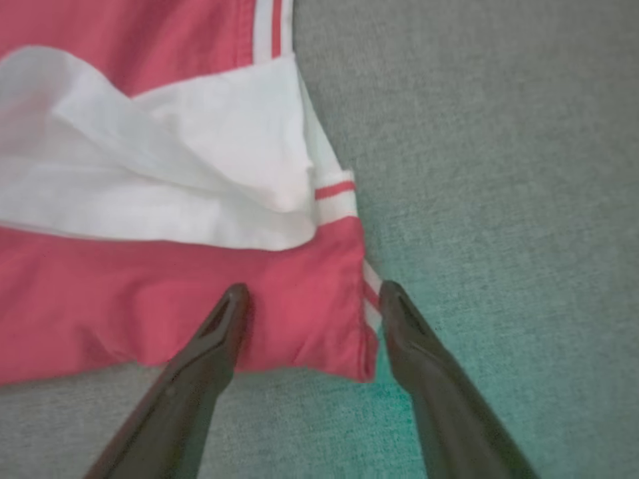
From the viewpoint of this photo, the surface at (327, 273) is 109 millimetres away.
In this image, the depth of the surface at (354, 448) is roughly 103 millimetres.
Checking the surface at (325, 54) against the surface at (343, 269), the one with less depth is the surface at (343, 269).
Of the surface at (244, 129) and the surface at (399, 344), the more distant from the viewpoint is the surface at (244, 129).
The z-distance from the camera to the surface at (245, 117) is 119 millimetres.
As the crow flies, the surface at (325, 54) to the surface at (245, 117) is 44 millimetres.
